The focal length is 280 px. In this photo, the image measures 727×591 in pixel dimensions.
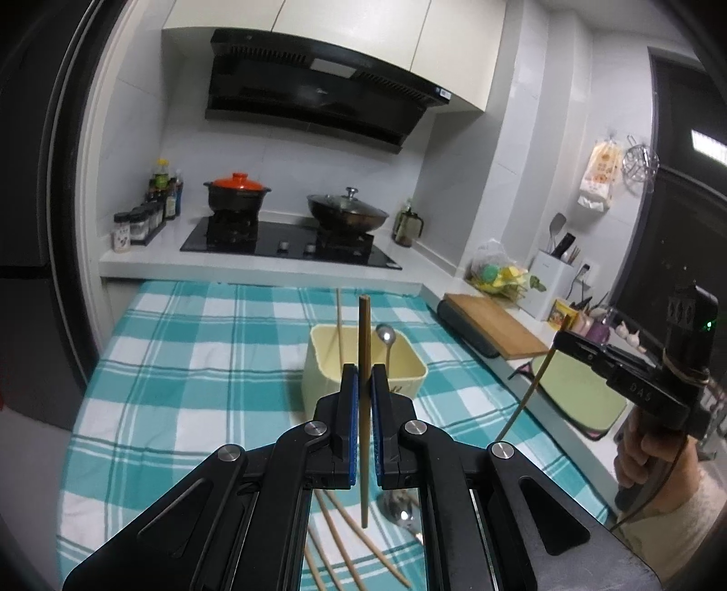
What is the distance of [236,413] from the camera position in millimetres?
371

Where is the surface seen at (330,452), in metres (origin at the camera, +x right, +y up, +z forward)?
(-0.009, -0.043, 0.071)

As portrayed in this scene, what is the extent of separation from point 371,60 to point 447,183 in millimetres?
641

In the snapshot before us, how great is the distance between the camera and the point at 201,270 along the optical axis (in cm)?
64.8

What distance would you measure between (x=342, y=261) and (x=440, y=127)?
2.917 feet

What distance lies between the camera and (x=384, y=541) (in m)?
0.248

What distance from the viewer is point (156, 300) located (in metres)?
0.541

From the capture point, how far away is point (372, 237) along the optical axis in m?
1.062

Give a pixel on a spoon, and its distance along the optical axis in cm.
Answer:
(399, 514), 27.7 cm

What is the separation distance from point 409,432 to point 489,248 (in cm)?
110.5

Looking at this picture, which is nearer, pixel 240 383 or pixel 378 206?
pixel 240 383

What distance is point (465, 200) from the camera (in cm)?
103.6

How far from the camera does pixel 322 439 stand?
7.2 cm

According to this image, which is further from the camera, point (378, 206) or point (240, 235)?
point (378, 206)

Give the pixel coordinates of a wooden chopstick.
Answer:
(364, 455)

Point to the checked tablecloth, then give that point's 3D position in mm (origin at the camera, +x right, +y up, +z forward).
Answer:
(182, 364), at (-317, -113, 417)

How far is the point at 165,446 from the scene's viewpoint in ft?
0.897

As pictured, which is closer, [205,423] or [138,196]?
[205,423]

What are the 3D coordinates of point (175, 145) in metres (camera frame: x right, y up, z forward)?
(-0.790, 0.659, 0.862)

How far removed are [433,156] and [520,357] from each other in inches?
41.48

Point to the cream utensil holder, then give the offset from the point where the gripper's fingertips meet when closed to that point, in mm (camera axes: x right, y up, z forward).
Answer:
[318,378], offset (-54, -64, 217)
